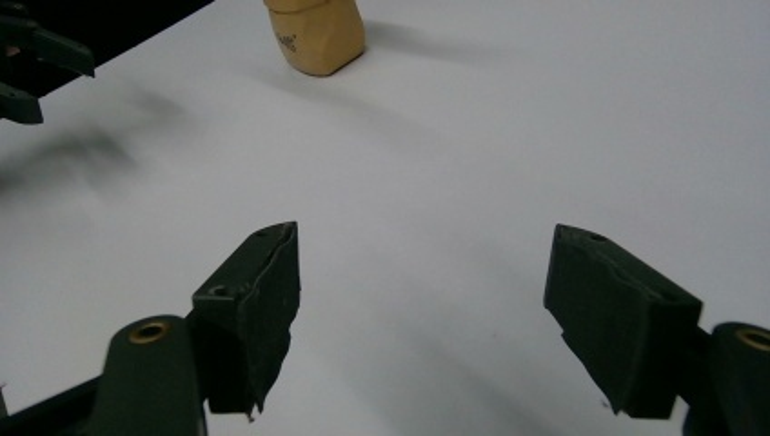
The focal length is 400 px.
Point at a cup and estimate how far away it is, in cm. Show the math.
Pixel: (315, 33)
Opposite edges: (276, 38), (364, 38)
Size in the image = 364 - 276 = 88 px
Physical size ≈ 7.6 cm
Depth = focal length · physical size / size in the image = 400 · 7.6 / 88 = 34.5 cm
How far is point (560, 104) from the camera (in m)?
0.25
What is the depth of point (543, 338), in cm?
16.4
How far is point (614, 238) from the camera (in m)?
0.18
